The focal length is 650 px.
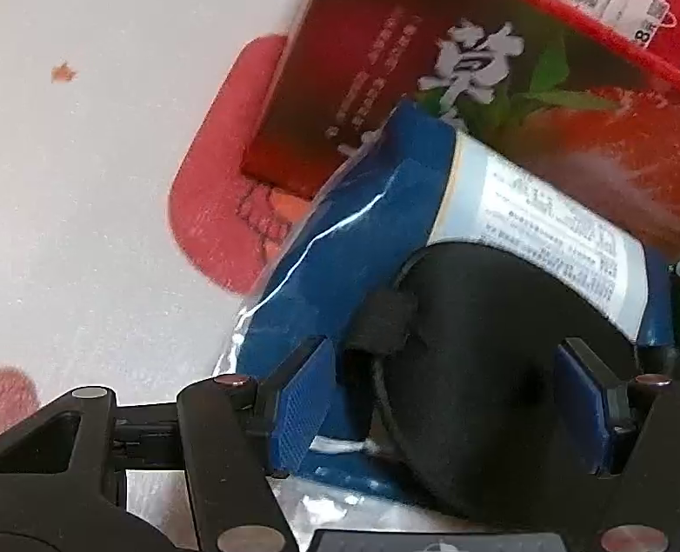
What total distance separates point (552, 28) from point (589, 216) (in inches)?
2.90

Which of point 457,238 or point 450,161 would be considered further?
point 450,161

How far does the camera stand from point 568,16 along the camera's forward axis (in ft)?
0.64

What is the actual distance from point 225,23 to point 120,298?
0.595ft

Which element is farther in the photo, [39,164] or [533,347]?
[39,164]

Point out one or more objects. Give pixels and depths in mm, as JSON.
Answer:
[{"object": "white label", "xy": [517, 210], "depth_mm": 209}, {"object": "black soft eye mask", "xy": [481, 375], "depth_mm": 158}, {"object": "red strawberry box", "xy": [540, 62], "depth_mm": 211}]

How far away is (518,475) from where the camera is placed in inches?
5.87

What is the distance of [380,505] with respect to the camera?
0.15 metres

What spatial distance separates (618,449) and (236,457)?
58 millimetres

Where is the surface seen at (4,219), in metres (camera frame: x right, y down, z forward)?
(-0.124, -0.017, 0.216)

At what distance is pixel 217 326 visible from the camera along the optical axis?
0.23 m

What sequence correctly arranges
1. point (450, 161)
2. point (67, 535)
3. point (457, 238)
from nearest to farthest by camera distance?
point (67, 535), point (457, 238), point (450, 161)

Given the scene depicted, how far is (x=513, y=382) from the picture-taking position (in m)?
0.16

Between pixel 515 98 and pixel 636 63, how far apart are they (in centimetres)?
4.7

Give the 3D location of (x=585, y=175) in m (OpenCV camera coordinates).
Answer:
(0.099, -0.040, 0.247)

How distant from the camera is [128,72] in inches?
11.09

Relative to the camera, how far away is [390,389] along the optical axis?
149 millimetres

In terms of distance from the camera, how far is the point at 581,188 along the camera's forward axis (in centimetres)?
25.2
